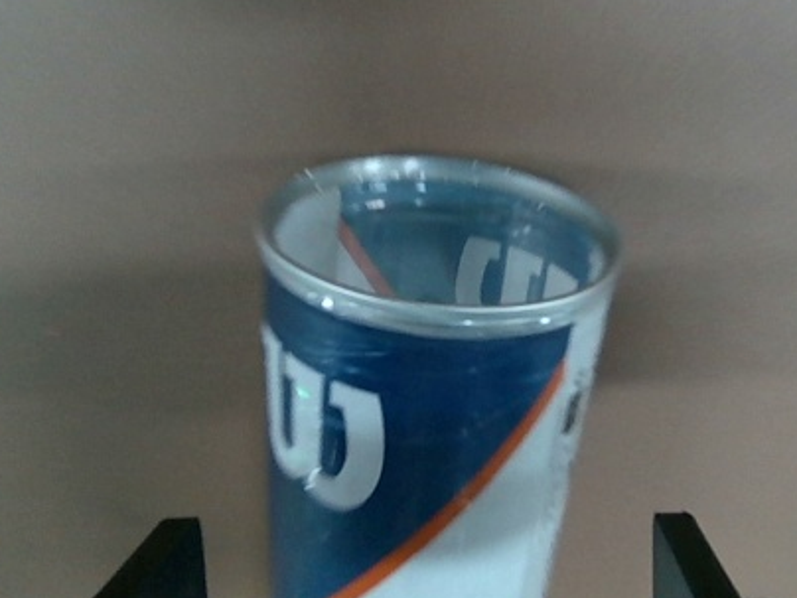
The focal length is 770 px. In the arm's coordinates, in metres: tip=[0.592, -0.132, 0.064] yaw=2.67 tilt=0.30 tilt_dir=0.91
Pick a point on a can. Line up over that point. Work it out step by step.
Can: at (438, 287)
Going straight down, the gripper lands at: (430, 527)
Gap right in the image ≈ -0.002 m
Gap up in the image ≈ 0.030 m
Image right, in the arm's axes = (cos(yaw), sin(yaw)) = (cos(2.67), sin(2.67)) = (-0.891, 0.454)
Image up, in the arm's axes = (-sin(yaw), cos(yaw)) = (-0.454, -0.891)
Move = gap right × image right + gap up × image up = -0.002 × (-0.891, 0.454) + 0.030 × (-0.454, -0.891) = (-0.012, -0.028) m
Goal = tip + move = (0.592, -0.132) + (-0.012, -0.028) = (0.580, -0.160) m
Length of the move = √((-0.012)² + (-0.028)²) = 0.030 m
Lined up already (within 0.02 m)? 0.030 ≥ 0.02, so no
